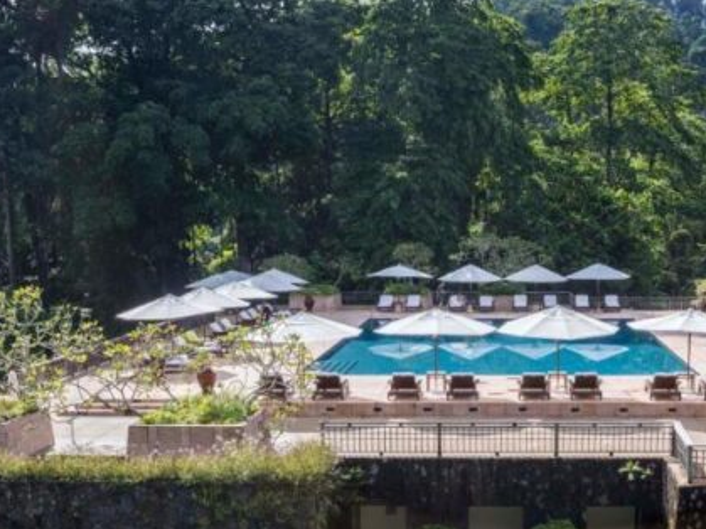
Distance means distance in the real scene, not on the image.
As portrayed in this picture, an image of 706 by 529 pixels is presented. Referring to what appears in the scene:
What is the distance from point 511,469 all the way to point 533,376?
606cm

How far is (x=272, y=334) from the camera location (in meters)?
24.8

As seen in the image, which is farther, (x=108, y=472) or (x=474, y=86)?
(x=474, y=86)

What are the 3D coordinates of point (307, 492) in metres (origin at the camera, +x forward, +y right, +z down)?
(18.23, -0.72, 3.64)

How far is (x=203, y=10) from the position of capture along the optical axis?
45.7 meters

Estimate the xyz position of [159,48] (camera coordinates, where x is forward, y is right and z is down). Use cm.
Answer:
(4692, -737, -829)

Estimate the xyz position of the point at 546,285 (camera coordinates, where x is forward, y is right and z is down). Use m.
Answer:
(43.69, 7.46, 0.79)

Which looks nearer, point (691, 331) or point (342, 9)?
point (691, 331)

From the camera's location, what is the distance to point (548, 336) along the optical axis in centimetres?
2496

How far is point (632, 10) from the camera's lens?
50.2 metres

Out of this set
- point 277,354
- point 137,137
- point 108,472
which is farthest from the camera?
point 137,137

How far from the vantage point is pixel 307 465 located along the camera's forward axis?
18306mm

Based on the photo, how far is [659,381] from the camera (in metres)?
24.3

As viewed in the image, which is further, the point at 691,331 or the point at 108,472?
the point at 691,331

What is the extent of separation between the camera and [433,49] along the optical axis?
46400mm

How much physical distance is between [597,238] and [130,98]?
19166 mm

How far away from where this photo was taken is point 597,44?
49.6 m

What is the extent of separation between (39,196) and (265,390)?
25.3 meters

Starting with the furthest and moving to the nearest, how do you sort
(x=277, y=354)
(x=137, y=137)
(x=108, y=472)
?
1. (x=137, y=137)
2. (x=277, y=354)
3. (x=108, y=472)

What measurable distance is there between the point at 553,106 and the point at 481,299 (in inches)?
629

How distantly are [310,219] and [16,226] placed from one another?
38.1 feet

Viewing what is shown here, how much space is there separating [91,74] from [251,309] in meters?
13.6

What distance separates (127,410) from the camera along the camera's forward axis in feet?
81.7
